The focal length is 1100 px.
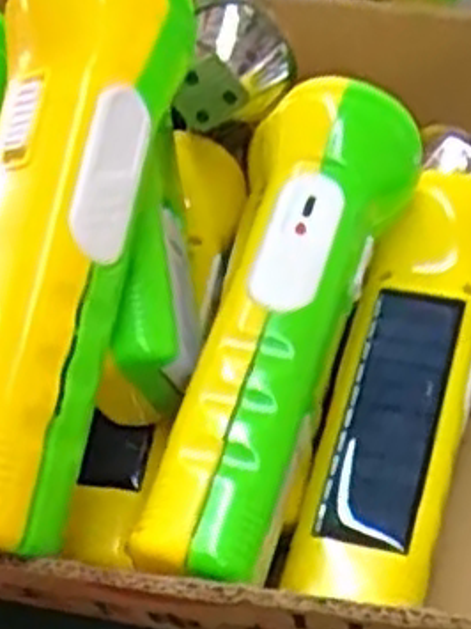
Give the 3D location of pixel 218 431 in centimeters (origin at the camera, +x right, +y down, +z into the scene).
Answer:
(-0.4, 3.0, 28.6)

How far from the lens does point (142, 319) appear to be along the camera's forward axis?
304 millimetres

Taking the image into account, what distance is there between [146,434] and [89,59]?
0.109 metres

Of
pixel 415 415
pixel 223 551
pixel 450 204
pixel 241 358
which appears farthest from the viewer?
pixel 450 204

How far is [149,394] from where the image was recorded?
320mm

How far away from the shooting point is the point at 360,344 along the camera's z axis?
352 millimetres

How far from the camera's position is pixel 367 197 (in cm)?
33.9

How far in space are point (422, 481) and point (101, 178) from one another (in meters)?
0.125

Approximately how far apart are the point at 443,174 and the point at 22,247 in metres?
0.163

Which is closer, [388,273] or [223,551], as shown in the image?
[223,551]

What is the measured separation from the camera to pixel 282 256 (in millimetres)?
318

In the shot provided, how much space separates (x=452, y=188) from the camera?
1.250ft

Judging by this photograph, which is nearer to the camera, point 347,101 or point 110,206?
point 110,206

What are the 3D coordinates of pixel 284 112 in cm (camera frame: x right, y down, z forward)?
(1.5, -6.2, 35.3)

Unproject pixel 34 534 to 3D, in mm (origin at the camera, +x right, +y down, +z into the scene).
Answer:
(-51, 55, 274)

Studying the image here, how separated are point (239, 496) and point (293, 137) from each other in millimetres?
120

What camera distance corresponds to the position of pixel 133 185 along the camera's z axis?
303 millimetres

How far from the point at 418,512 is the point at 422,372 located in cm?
4.8

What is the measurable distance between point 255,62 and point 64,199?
0.357 ft

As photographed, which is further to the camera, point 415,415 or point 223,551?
point 415,415

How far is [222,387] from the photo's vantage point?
0.979 ft

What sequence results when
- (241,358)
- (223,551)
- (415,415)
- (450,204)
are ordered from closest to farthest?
(223,551), (241,358), (415,415), (450,204)

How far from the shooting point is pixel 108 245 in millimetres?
296
